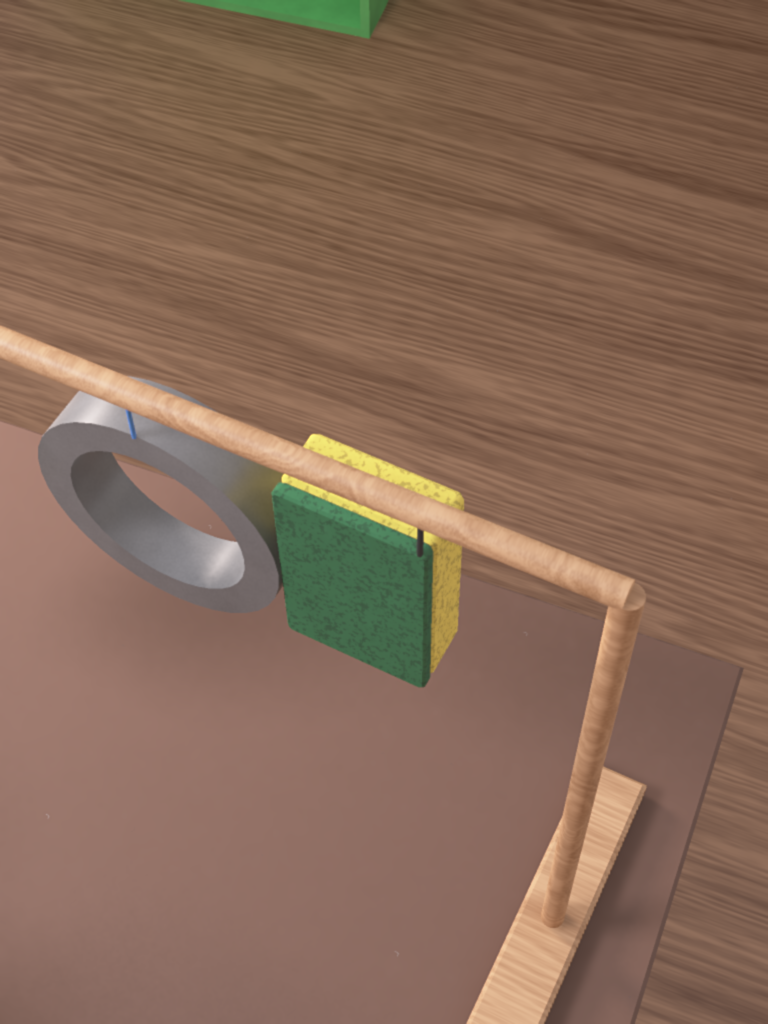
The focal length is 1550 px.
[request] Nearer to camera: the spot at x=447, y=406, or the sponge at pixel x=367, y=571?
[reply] the sponge at pixel x=367, y=571
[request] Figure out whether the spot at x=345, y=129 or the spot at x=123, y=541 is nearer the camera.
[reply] the spot at x=123, y=541
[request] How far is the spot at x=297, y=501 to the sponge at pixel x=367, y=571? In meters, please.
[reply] around 0.036 m
